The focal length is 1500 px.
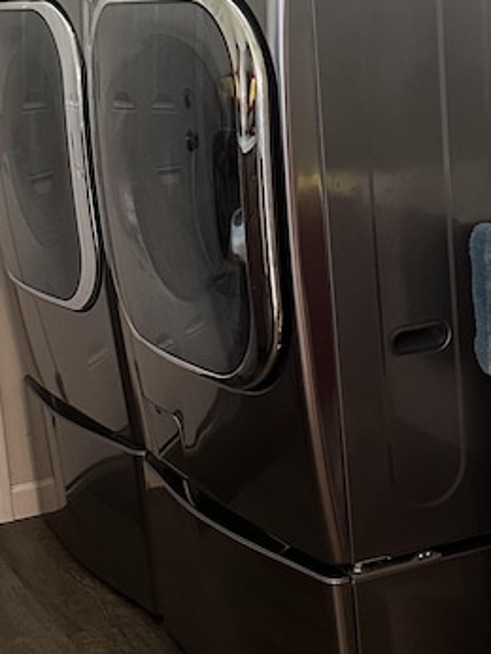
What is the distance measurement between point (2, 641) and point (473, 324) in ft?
3.86

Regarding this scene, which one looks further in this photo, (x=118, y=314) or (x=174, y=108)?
(x=118, y=314)

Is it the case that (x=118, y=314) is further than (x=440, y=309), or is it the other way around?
(x=118, y=314)

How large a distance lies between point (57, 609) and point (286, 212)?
1.24m

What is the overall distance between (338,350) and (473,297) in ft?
0.66

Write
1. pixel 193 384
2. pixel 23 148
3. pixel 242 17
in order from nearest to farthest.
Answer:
pixel 242 17
pixel 193 384
pixel 23 148

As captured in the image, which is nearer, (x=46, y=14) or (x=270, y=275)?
(x=270, y=275)

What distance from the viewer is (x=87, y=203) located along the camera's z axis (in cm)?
252

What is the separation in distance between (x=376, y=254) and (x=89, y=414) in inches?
41.2

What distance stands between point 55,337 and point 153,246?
2.24ft

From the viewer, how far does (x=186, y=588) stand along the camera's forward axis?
2503 mm

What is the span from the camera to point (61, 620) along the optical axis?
281 centimetres

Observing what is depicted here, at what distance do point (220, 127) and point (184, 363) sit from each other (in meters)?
0.43

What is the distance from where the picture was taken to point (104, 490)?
112 inches

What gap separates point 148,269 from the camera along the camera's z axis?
232 cm

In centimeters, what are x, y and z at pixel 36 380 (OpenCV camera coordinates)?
(-44, 11, 315)

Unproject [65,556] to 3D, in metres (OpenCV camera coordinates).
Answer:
(-0.37, 0.48, 3.12)

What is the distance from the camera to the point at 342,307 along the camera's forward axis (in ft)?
6.37

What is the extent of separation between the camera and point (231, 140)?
6.41 feet

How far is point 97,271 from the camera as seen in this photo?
8.43 feet

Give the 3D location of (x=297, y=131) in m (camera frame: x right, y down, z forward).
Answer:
(0.06, -0.24, 1.87)

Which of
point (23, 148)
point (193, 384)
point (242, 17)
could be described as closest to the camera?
point (242, 17)

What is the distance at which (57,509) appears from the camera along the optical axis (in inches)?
125
